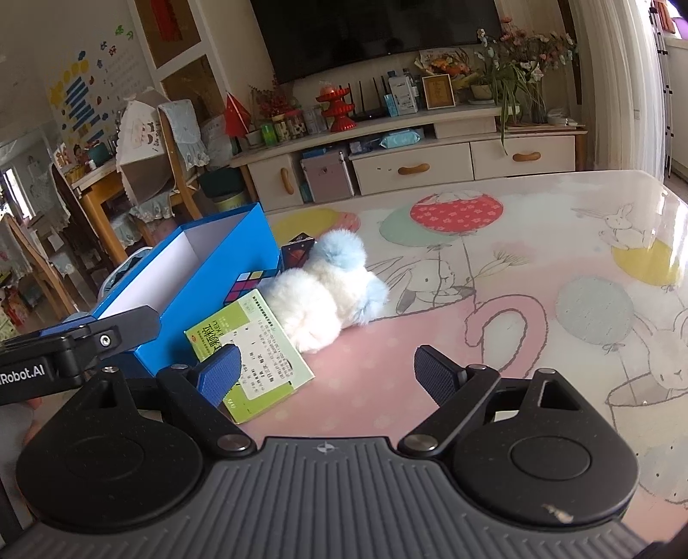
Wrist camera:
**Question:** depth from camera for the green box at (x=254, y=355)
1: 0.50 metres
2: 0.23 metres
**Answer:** 2

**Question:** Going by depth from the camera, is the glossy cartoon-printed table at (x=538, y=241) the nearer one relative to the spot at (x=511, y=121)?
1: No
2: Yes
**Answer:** 2

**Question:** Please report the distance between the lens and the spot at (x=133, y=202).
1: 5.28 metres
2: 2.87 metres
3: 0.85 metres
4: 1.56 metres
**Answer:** 4

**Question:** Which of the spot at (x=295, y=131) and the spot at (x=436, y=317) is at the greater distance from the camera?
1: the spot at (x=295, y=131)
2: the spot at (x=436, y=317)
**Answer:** 1

